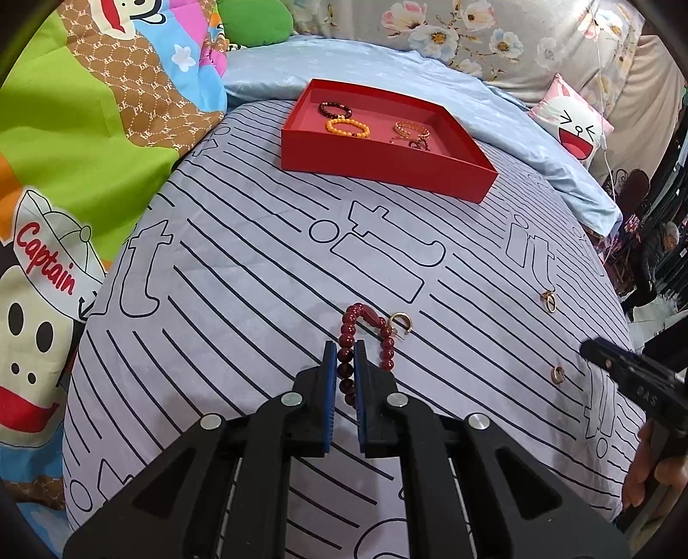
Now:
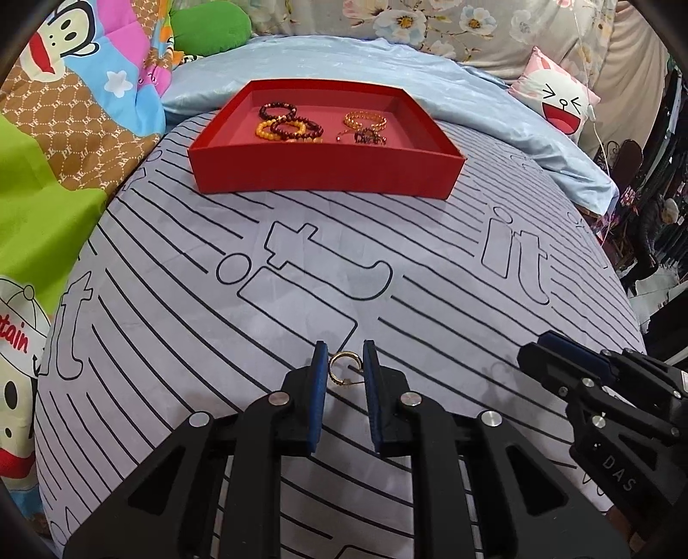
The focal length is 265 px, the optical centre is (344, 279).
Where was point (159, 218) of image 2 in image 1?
[245, 184]
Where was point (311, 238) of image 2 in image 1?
[384, 217]
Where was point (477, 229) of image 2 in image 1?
[502, 229]
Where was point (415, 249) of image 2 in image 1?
[460, 236]
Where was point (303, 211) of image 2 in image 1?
[375, 196]
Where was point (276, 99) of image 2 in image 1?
[332, 99]
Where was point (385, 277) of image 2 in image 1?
[440, 252]
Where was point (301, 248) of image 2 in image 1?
[378, 223]
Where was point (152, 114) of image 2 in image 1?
[215, 93]
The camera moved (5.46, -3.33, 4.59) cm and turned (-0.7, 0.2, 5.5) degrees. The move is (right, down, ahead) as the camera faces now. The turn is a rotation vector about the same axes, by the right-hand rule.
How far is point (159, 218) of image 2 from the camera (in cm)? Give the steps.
In image 1: (245, 184)
Lens distortion: too large to triangulate
Depth by eye ≈ 18.7 cm
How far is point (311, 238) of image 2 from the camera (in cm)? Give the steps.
In image 1: (384, 217)
Lens distortion: small
Corrected for the turn = (384, 217) rotated by (0.7, -0.2, -5.5) degrees = (377, 210)
Shift in x = 377 - 311 = 66 px
Pixels from centre = 377 - 344 = 33 px
Depth = (focal length * move right - pixels from centre * move ahead) / shift = (265 * 5.46 - 33 * 4.59) / 66 = (1446.9 - 151.47) / 66 = 1295.43 / 66 = 19.6 cm
